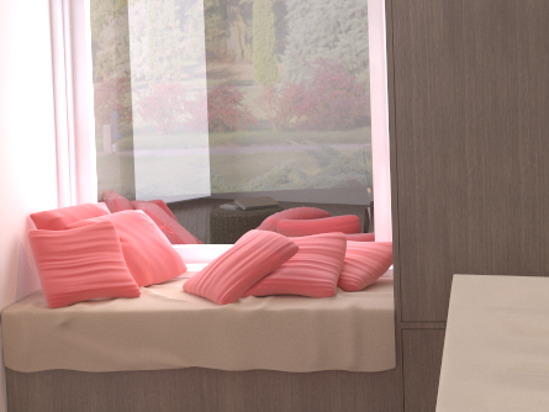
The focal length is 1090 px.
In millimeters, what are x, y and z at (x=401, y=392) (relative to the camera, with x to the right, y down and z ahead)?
(435, 636, 3785)

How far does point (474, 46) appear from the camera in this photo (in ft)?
11.8

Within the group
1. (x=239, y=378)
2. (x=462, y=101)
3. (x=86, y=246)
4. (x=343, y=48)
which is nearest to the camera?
(x=462, y=101)

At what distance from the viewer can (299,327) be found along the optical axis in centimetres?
380

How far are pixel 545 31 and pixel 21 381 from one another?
222 centimetres

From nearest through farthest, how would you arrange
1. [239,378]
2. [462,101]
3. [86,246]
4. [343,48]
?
[462,101] < [239,378] < [86,246] < [343,48]

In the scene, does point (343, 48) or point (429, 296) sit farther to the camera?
point (343, 48)

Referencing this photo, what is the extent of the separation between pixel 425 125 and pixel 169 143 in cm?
130

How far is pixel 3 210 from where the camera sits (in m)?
3.99

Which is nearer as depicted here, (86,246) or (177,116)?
(86,246)

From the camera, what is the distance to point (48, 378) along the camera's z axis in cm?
399

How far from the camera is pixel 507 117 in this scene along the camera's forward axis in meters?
3.62

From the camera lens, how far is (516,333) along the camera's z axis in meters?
2.94

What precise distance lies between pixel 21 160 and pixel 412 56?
1.55 metres

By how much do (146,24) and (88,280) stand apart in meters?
1.15

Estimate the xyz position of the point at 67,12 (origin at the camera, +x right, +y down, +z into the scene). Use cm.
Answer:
(-86, -80, 451)

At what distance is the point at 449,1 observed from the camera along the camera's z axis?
3.61m

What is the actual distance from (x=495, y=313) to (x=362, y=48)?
1.72 m

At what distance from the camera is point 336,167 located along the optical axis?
4459 millimetres

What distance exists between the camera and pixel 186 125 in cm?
454

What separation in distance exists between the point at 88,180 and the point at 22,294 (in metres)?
0.65

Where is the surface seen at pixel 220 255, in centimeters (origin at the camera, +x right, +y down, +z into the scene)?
(-20, 19, 415)
